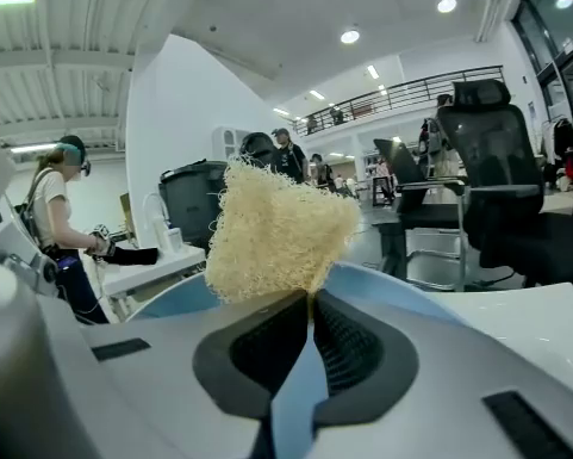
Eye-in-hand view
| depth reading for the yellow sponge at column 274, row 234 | 0.1 m |
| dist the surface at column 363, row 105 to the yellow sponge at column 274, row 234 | 6.0 m |
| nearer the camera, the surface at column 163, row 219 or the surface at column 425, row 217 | The surface at column 425, row 217 |
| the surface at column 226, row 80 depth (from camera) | 2.6 m |
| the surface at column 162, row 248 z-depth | 1.1 m |
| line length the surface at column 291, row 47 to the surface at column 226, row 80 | 3.2 m |
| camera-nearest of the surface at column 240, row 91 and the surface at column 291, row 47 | The surface at column 240, row 91 |
